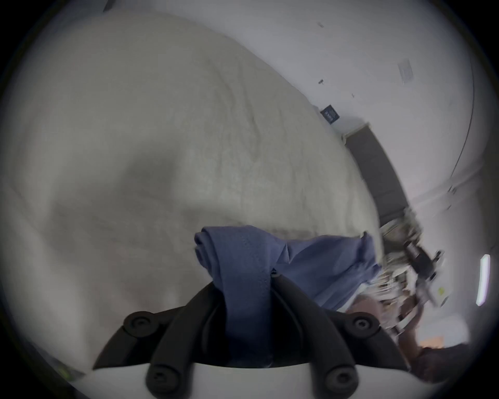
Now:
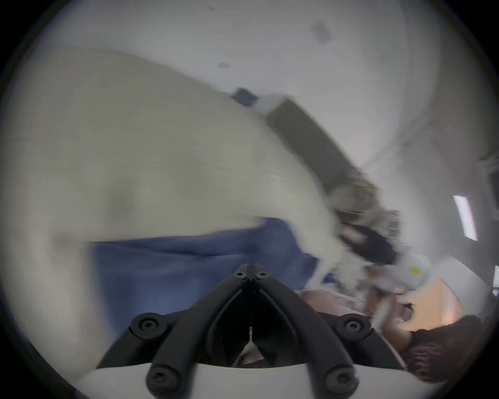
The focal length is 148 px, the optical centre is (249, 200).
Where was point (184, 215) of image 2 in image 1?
[324, 222]
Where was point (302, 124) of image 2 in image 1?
[375, 153]
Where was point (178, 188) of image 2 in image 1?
[319, 198]
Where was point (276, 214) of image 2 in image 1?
[357, 233]
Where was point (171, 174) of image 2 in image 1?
[314, 184]
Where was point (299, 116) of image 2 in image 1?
[373, 144]
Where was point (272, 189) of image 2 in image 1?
[355, 211]
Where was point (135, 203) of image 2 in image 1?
[302, 204]
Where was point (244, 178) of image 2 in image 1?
[344, 198]
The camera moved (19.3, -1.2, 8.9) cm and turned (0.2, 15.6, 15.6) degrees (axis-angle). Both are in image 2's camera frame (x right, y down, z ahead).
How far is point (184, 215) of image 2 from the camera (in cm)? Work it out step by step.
In image 1: (324, 222)
Lens distortion: too large to triangulate
Depth: about 23.2 cm
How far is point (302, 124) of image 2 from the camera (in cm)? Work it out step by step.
In image 1: (375, 153)
Lens distortion: too large to triangulate
Depth: about 99.4 cm
